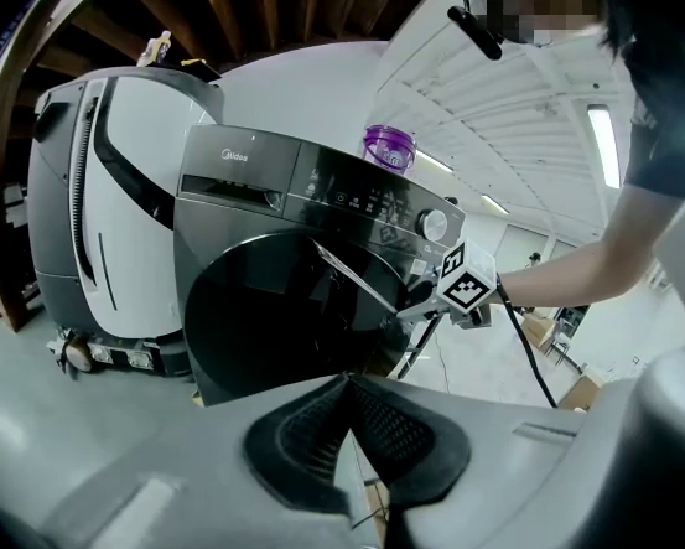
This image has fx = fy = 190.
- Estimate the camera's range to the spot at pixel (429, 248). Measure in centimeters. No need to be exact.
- 39cm
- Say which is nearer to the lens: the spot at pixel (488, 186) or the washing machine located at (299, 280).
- The washing machine located at (299, 280)
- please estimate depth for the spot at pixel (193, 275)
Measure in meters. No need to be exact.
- 0.31m
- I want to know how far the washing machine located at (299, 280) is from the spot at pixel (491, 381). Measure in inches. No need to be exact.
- 104in
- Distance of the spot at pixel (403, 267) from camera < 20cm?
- No
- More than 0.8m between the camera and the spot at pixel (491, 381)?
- Yes
